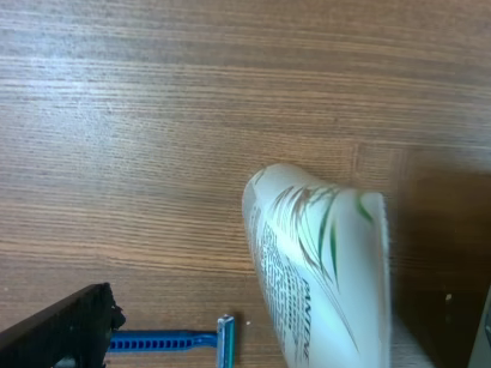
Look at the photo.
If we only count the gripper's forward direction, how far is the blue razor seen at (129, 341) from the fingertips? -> Around 10.9 cm.
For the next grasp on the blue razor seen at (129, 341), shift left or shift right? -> Left.
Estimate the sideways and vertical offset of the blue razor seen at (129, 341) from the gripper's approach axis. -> 11.5 cm to the left, 14.6 cm down.
